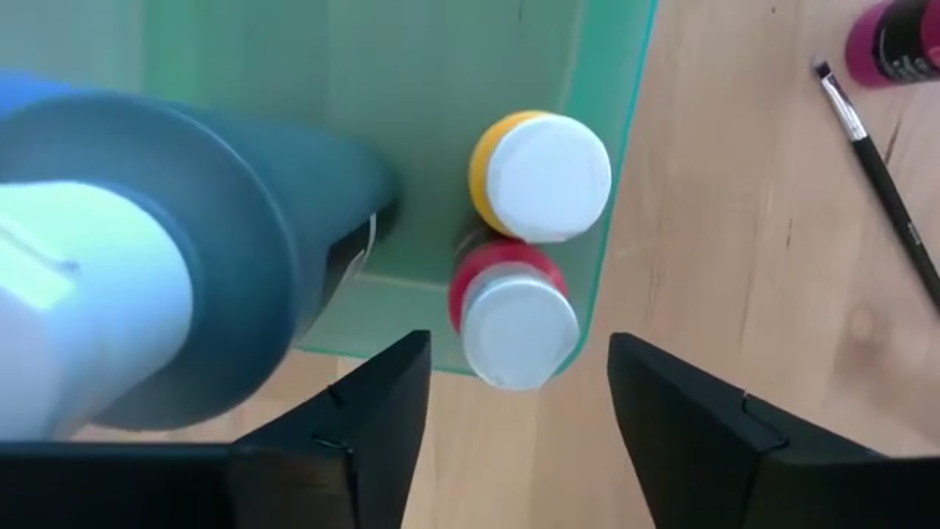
After a horizontal flip of this frame, like a selfie preview, where would the green tray at (617, 88) appear: left or right?
=> Left
To get the green tray at (617, 88) out of the picture by the longest sideways route, do I slide it right or left?
=> Left
